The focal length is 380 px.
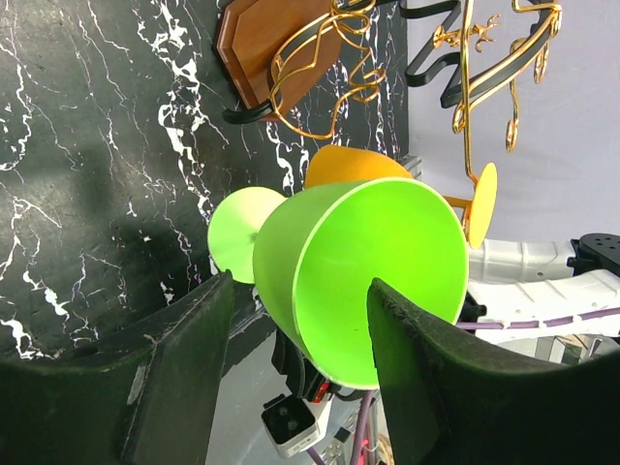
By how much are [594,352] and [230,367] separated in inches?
22.91

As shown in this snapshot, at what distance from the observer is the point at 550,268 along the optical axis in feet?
1.608

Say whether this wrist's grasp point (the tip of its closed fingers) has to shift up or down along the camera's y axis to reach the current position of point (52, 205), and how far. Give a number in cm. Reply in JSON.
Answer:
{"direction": "up", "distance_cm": 4.3}

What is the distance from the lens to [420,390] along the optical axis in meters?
0.080

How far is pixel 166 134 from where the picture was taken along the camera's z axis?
1.226 feet

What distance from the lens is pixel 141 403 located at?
6.7 centimetres

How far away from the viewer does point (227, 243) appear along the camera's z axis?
0.922ft

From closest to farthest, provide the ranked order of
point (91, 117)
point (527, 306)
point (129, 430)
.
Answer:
point (129, 430) < point (91, 117) < point (527, 306)

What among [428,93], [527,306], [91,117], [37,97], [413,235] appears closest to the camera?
[413,235]

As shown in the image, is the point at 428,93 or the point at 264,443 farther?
the point at 428,93

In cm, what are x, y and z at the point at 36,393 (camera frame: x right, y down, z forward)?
(-3.2, 1.9, 4.6)

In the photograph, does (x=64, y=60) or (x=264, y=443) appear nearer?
(x=64, y=60)

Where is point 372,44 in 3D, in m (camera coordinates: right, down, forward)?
(0.113, -0.311, 0.615)

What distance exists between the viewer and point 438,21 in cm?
67.8

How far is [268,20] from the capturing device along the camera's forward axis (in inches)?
16.50

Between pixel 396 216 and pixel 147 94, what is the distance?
0.283 metres

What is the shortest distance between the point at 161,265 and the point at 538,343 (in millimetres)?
630

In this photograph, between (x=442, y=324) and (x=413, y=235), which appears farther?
(x=413, y=235)

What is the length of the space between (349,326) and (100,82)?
29.1 cm

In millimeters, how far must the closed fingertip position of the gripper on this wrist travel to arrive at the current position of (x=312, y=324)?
48

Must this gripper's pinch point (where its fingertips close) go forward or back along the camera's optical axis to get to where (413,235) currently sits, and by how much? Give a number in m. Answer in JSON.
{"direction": "forward", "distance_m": 0.029}

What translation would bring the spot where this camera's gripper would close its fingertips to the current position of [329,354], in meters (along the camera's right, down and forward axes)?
(0.013, 0.033, 0.015)

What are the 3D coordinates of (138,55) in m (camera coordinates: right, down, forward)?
(-0.147, -0.160, 0.336)

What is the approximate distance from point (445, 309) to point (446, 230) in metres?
0.035

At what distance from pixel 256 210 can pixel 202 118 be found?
6.70 inches

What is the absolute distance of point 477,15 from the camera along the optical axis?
2.112 ft

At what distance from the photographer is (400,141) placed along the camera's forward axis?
2.514 feet
